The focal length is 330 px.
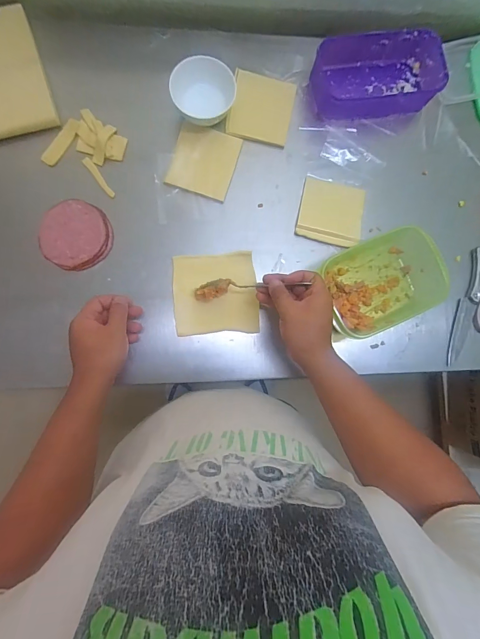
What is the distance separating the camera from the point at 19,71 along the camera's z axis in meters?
0.513

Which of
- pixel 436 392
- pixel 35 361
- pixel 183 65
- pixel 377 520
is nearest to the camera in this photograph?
pixel 377 520

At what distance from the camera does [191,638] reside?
168 mm

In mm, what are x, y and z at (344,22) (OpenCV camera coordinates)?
(181, -512, 561)

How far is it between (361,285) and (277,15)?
48.3 centimetres

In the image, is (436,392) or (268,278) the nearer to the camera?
(268,278)

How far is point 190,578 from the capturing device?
19.8cm

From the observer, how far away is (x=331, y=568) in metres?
0.197

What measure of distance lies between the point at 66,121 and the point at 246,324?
437mm

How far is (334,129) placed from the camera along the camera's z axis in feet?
1.796

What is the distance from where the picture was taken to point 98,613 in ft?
0.589

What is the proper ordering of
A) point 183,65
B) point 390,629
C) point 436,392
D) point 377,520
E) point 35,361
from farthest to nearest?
point 436,392 > point 35,361 > point 183,65 > point 377,520 > point 390,629

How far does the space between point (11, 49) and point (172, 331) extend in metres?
0.512

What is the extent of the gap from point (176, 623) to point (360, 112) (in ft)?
2.325

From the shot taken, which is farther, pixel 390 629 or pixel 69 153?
pixel 69 153

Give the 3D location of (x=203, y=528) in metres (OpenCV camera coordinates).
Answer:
(-0.027, 0.151, 0.234)

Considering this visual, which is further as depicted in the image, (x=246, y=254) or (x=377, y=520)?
(x=246, y=254)

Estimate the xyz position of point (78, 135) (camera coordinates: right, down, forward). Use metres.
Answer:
(-0.257, -0.294, 0.519)

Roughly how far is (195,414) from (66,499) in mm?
168

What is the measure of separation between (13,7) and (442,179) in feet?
2.483

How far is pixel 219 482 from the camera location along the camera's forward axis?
0.917ft

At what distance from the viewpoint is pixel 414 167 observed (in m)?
0.577

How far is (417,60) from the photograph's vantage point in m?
0.574
